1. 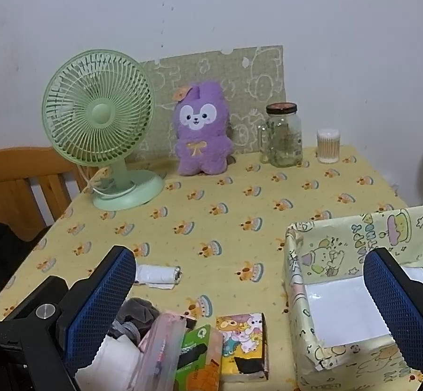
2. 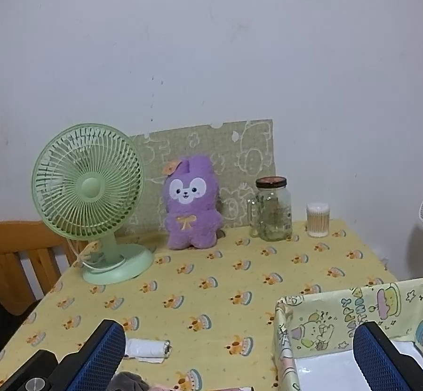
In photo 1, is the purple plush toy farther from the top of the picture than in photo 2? No.
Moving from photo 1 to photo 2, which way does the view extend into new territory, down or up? Up.
